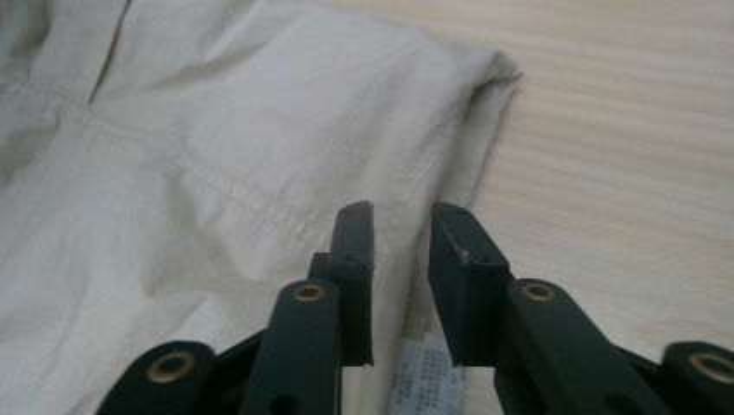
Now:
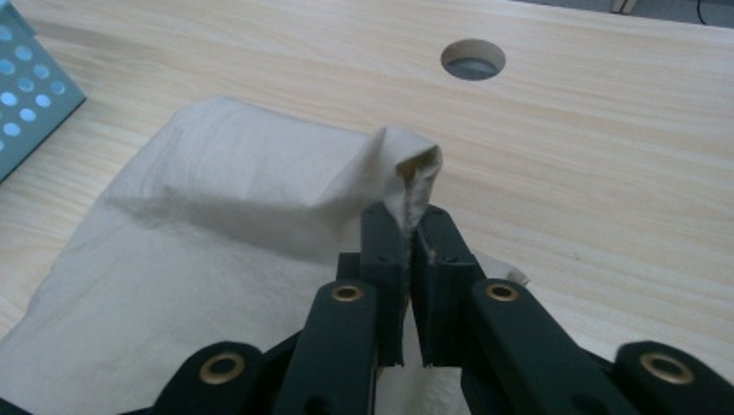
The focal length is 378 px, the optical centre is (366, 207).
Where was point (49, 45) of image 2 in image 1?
out of view
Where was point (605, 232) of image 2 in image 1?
[615, 29]
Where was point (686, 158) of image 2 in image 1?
out of view
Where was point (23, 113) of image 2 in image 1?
out of view
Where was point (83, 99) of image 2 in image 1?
out of view
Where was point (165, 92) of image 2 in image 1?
out of view
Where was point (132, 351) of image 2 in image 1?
[49, 188]
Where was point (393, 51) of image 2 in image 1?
out of view
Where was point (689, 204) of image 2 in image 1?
out of view
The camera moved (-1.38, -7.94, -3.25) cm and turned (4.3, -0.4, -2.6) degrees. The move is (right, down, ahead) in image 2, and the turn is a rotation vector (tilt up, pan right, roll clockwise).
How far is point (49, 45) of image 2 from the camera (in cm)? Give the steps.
Same point in image 1: out of view, so can't triangulate
Depth by eye: about 35.9 cm
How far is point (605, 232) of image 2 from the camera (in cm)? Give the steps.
Same point in image 1: (615, 29)
Lens distortion: small
With the camera's turn undone = (615, 29) rotated by (-4.3, 0.4, 2.6) degrees = (618, 73)
Parallax in y = 73 - 232 = -159 px
Pixels from centre = 73 - 207 = -134 px
Depth = (focal length * move down - pixels from centre * move ahead) / parallax = (378 * (-7.94) - (-134) * (-3.25)) / (-159) = (-3001.32 - 435.5) / (-159) = -3436.82 / (-159) = 21.6 cm
